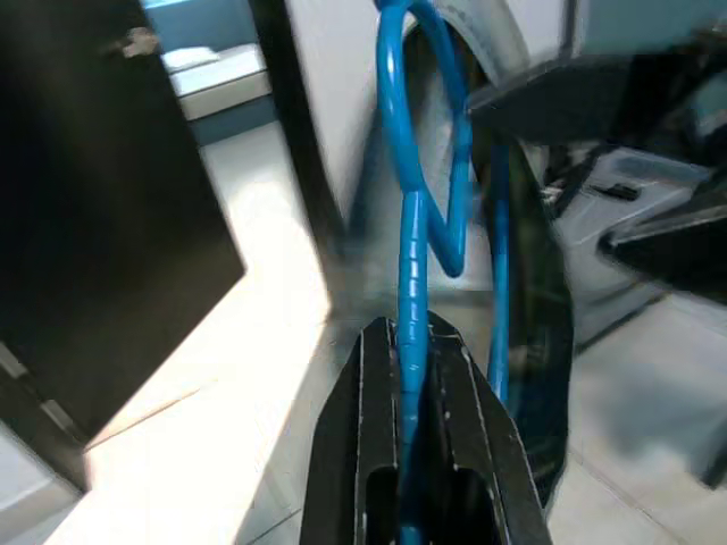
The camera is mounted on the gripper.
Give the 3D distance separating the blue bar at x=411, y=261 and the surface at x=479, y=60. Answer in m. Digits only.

0.096

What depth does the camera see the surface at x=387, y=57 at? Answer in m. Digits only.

0.088

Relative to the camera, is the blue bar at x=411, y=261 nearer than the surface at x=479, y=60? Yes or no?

Yes.

